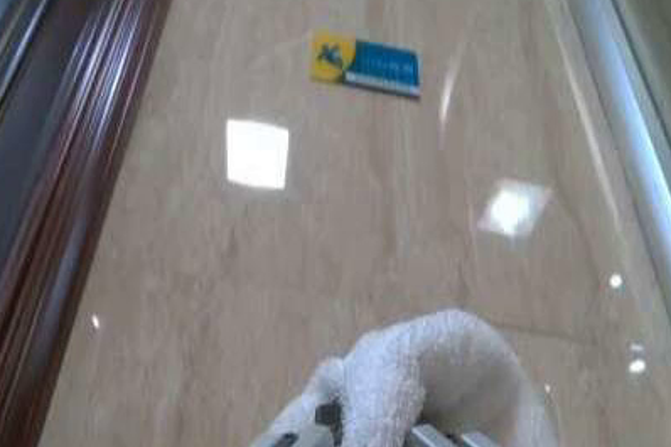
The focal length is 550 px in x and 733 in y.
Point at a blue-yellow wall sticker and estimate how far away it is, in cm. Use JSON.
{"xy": [349, 61], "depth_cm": 60.6}
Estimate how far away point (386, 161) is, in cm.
56.0
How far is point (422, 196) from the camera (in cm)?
53.9
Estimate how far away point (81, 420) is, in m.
0.381
